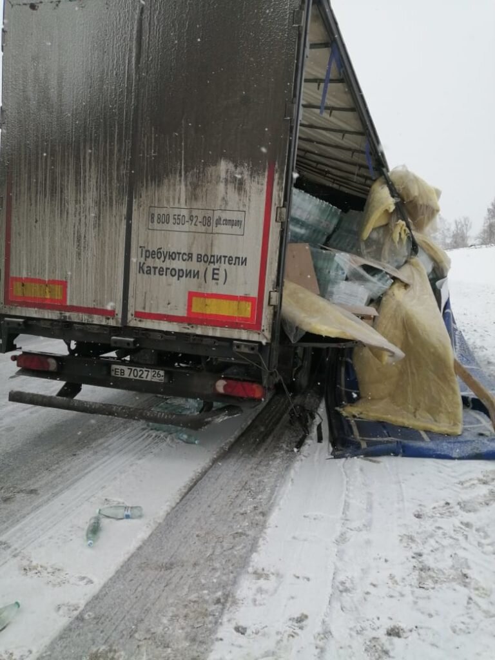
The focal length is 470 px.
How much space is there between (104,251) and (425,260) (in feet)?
14.8

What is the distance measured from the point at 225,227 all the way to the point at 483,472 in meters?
3.09

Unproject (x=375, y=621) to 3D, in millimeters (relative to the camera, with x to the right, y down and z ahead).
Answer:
(662, 1505, 2455)

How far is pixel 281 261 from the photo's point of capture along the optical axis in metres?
3.90

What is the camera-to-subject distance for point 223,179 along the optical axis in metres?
3.92

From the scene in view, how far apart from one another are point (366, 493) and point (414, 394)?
1909 mm

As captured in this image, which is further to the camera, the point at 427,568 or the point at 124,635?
the point at 427,568

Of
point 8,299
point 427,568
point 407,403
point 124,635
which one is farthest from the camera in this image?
point 407,403

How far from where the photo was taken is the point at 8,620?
2.40 m

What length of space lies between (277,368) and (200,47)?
2.90 m

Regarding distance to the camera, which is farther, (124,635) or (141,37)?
(141,37)

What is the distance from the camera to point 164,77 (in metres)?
3.98

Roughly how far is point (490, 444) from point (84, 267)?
4.22 m

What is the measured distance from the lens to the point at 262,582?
2760 millimetres

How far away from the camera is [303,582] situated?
2756 millimetres

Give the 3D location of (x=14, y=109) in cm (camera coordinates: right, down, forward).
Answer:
(-214, -203, 436)

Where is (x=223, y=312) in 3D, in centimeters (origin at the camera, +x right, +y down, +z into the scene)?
(-20, -15, 401)

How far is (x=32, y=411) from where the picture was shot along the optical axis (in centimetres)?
557

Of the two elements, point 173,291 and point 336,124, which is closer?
point 173,291

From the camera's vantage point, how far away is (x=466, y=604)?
257 cm

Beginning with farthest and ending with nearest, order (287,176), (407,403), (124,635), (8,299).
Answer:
(407,403) > (8,299) > (287,176) > (124,635)

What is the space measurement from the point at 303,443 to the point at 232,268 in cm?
213

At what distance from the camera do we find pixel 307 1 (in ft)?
11.9
